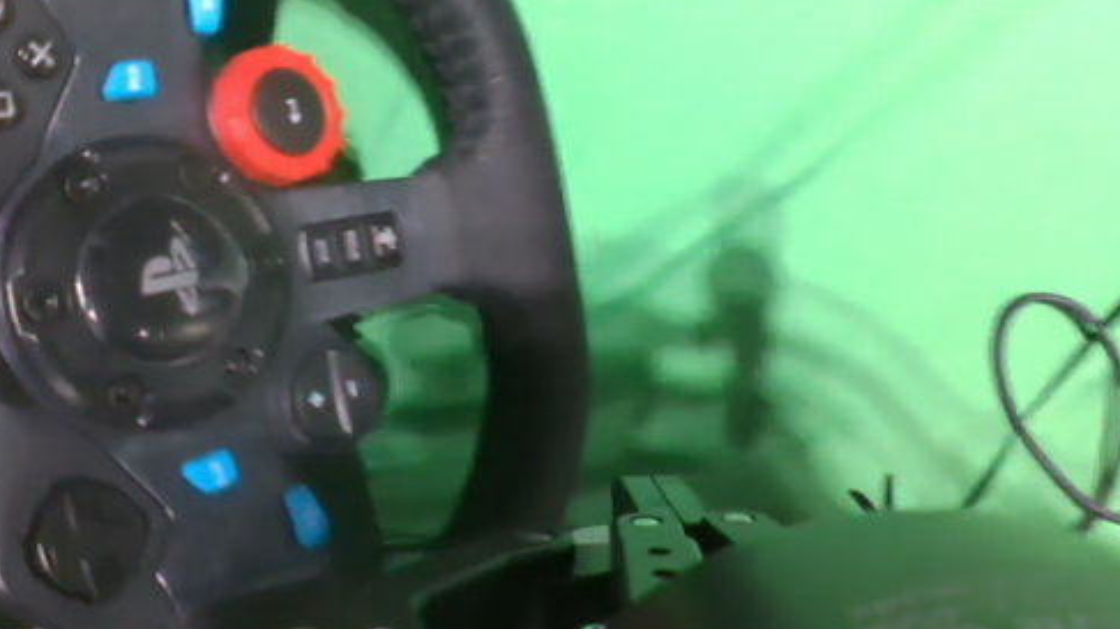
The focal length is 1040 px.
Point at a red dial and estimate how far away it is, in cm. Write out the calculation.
Location: (275, 116)
Edges: (253, 49), (297, 182)
Span in pixels = √((297 − 253)² + (182 − 49)²) = 140 px
Actual span ≈ 3.5 cm
Depth = focal length × actual span ÷ span in pixels = 1040 × 3.5 ÷ 140 = 26.0 cm
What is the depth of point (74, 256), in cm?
22.8
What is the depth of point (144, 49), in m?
0.25
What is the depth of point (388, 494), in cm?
42.3
